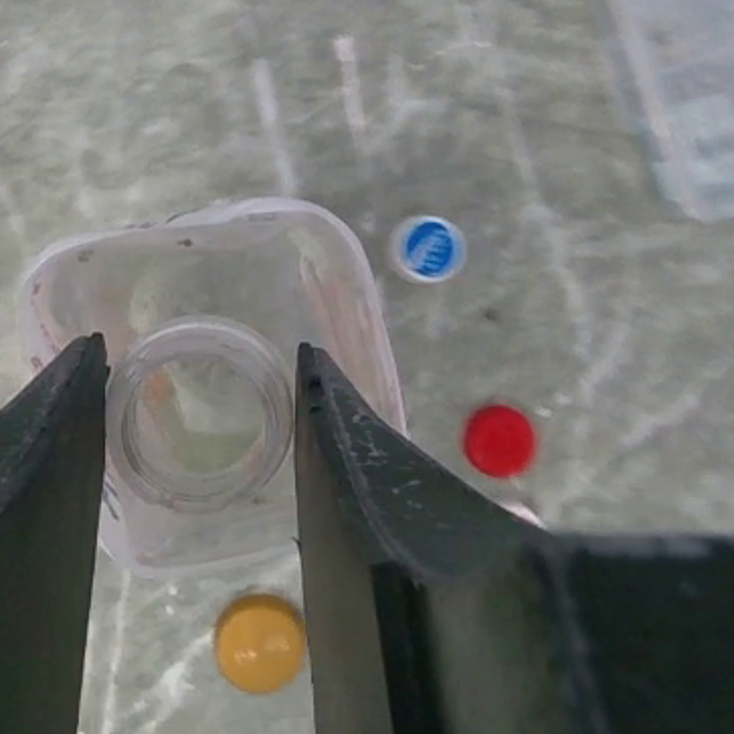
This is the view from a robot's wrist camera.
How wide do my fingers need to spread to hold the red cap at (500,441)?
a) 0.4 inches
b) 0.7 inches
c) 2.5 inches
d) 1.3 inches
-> d)
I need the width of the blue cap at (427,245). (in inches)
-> 1.2 inches
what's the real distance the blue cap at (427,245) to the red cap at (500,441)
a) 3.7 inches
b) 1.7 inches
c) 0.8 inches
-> a)
